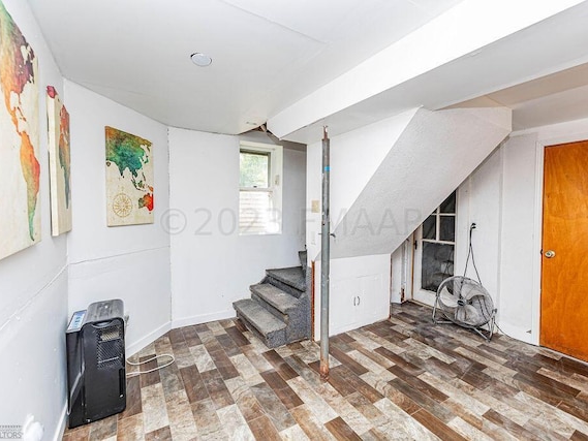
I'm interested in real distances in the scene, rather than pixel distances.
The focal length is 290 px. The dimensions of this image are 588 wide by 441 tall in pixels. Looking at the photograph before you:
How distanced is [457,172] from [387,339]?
1.83 meters

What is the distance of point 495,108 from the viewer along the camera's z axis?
2396 millimetres

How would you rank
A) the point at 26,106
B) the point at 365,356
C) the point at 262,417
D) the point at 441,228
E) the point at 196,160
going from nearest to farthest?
the point at 26,106 < the point at 262,417 < the point at 365,356 < the point at 196,160 < the point at 441,228

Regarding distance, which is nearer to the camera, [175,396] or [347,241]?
[175,396]

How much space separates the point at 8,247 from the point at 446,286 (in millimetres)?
3896

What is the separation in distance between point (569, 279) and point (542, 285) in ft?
0.75

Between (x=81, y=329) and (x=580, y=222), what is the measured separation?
13.5 feet

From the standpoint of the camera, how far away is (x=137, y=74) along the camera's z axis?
1.97 m

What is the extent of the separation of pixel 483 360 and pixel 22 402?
10.6 ft

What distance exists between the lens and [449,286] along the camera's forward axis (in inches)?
138

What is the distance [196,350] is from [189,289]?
2.58 feet

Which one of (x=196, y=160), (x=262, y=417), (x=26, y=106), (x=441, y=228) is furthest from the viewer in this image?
(x=441, y=228)

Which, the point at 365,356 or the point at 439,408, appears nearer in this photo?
the point at 439,408

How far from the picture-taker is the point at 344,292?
10.6 ft

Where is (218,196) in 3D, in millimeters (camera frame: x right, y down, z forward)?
(-909, -286, 3463)

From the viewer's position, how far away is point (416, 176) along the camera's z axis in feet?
8.45

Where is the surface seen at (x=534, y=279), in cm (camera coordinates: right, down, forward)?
(244, 60, 295)

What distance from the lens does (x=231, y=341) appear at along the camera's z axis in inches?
117

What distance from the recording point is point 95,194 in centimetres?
230

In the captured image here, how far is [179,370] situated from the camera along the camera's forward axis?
2.44 meters

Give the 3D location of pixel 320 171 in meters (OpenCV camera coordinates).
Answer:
(0.28, -0.50, 2.99)

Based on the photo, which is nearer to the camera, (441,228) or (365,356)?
(365,356)
